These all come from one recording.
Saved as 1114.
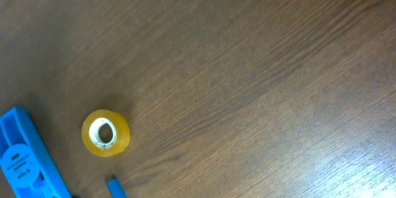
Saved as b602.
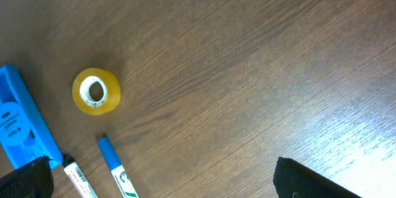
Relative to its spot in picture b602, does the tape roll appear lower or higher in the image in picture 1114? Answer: Lower.
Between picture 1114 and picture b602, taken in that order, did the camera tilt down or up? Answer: Down.
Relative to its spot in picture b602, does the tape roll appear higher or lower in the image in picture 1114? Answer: Lower.
